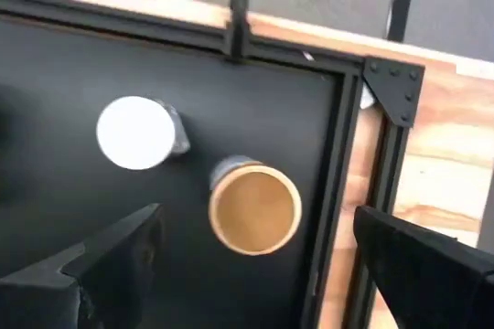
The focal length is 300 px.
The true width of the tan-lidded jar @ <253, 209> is 6 centimetres.
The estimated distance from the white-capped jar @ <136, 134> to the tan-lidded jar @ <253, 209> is 9 centimetres.
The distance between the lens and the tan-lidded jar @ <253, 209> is 19 centimetres.
